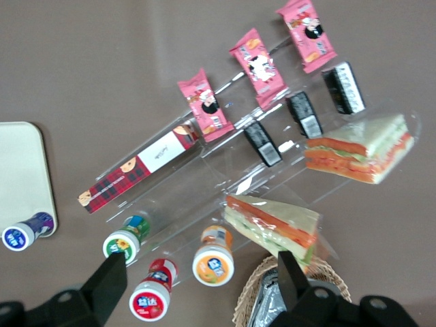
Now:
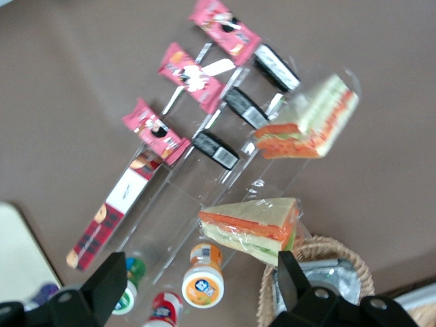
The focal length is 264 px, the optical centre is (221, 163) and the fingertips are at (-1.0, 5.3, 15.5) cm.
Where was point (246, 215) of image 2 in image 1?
[276, 213]
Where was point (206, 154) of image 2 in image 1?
[253, 144]
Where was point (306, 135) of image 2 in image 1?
[370, 159]
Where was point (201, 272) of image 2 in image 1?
[217, 252]
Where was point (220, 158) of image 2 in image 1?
[264, 152]
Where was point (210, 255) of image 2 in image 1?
[225, 239]
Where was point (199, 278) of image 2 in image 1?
[213, 257]
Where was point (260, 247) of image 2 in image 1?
[282, 247]
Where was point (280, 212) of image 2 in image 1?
[308, 222]
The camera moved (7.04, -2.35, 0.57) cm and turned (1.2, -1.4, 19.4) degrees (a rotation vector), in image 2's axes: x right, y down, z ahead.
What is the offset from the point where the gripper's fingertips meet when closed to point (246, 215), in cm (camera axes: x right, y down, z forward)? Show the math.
In image 1: (276, 213)
Lens distortion: small
With the camera's turn undone = (276, 213) rotated by (-1.2, 1.4, -19.4) degrees = (297, 197)
Shift in x = 297 - 246 = 51 px
Pixels from centre = 297 - 221 = 76 px
Depth = (focal length * move right - pixels from centre * move ahead) / shift = (264 * 7.04 - 76 * 0.57) / 51 = (1858.56 - 43.32) / 51 = 1815.24 / 51 = 35.6 cm
Right of the camera = (x - centre x) * depth / focal length = (246 - 221) * 35.6 / 264 = 3.4 cm
Down from the camera = (y - centre y) * depth / focal length = (215 - 163) * 35.6 / 264 = 7.0 cm
Offset = (right, down, depth) - fingertips = (3.4, 7.0, 35.6) - (-1.0, 5.3, 15.5) = (4.4, 1.7, 20.1) cm
Between the fingers? no
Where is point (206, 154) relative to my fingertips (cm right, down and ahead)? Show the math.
In image 1: (253, 144)
Lens distortion: small
With the camera's turn undone = (253, 144) rotated by (-1.2, 1.4, -19.4) degrees = (252, 139)
Shift in x = 252 - 206 = 46 px
Pixels from centre = 252 - 221 = 31 px
Depth = (focal length * move right - pixels from centre * move ahead) / shift = (264 * 7.04 - 31 * 0.57) / 46 = (1858.56 - 17.67) / 46 = 1840.89 / 46 = 40.0 cm
Right of the camera = (x - centre x) * depth / focal length = (206 - 221) * 40.0 / 264 = -2.3 cm
Down from the camera = (y - centre y) * depth / focal length = (154 - 163) * 40.0 / 264 = -1.4 cm
Offset = (right, down, depth) - fingertips = (-2.3, -1.4, 40.0) - (-1.0, 5.3, 15.5) = (-1.3, -6.7, 24.5) cm
Between the fingers? no
